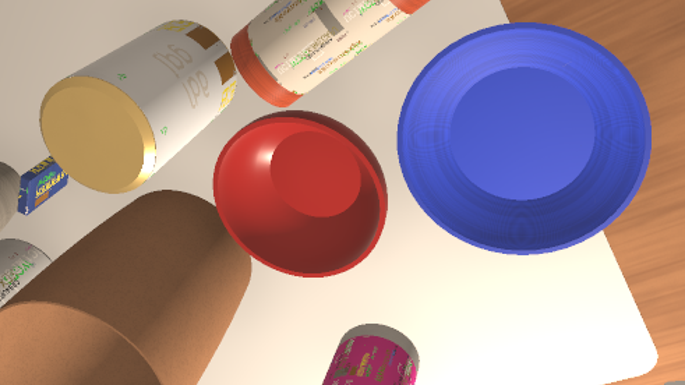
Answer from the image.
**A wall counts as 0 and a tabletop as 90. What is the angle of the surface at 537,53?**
~58°

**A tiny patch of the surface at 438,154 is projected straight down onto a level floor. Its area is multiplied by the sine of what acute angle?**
~58°

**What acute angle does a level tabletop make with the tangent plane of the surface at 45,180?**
~90°

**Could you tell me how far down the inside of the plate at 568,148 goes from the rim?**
~18 mm

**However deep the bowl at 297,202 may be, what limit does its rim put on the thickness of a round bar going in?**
~108 mm

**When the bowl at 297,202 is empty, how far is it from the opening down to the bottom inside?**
~40 mm

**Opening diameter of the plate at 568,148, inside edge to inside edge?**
~143 mm

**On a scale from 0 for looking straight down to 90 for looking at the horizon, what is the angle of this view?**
~31°

